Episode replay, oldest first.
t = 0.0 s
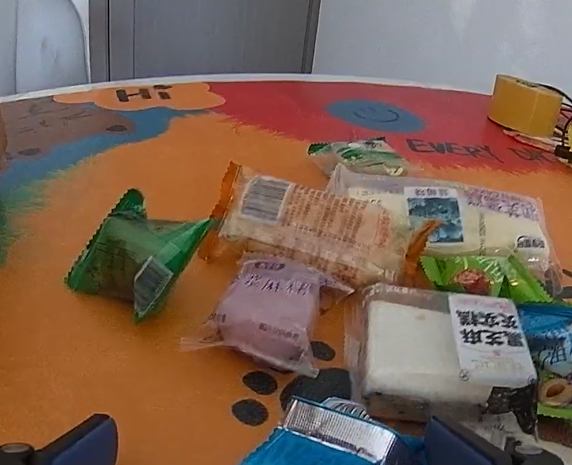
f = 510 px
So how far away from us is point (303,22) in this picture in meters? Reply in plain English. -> In camera coordinates, point (303,22) has a depth of 1.888 m.
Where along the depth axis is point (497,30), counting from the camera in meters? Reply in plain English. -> The distance between the camera and point (497,30) comes out to 1.002 m.
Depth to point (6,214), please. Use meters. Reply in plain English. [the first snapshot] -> Point (6,214) is at a depth of 0.263 m.
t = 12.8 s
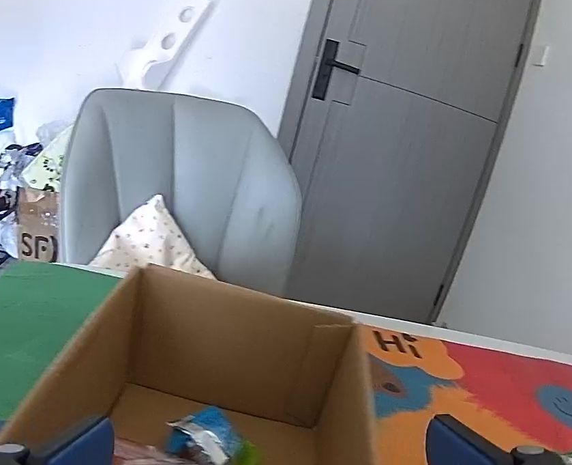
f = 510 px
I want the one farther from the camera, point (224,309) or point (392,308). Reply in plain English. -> Comparing point (224,309) with point (392,308), the object at greater depth is point (392,308).
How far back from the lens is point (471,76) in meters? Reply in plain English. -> The z-distance from the camera to point (471,76) is 1.823 m.
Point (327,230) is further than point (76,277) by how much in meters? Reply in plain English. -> The camera's distance to point (327,230) is greater than its distance to point (76,277) by 1.509 m.
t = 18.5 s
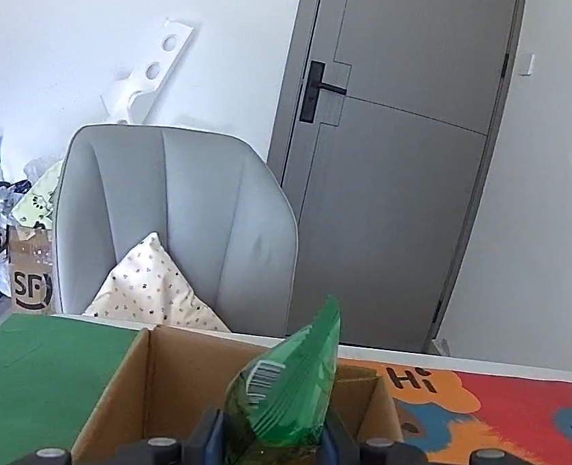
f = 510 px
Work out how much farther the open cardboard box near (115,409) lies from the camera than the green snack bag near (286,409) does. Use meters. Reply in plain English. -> Taking the green snack bag near (286,409) as the reference, the open cardboard box near (115,409) is farther away by 0.120 m.
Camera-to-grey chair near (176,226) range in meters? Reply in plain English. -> The estimated depth of the grey chair near (176,226) from the camera is 0.899 m.
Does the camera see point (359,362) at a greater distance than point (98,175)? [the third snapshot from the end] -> no
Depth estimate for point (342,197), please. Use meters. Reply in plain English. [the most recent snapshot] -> Along the camera's viewing axis, point (342,197) is 1.921 m out.
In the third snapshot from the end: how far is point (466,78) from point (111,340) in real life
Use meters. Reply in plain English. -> As the crow flies, point (111,340) to point (466,78) is 1.136 m.
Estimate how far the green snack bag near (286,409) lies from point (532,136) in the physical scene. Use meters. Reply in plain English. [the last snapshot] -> The actual distance between point (532,136) and the green snack bag near (286,409) is close to 1.773 m.
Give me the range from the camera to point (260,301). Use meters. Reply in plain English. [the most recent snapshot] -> From where the picture was taken, point (260,301) is about 0.939 m away.
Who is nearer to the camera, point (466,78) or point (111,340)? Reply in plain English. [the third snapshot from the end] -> Between point (466,78) and point (111,340), the one more in the foreground is point (111,340).
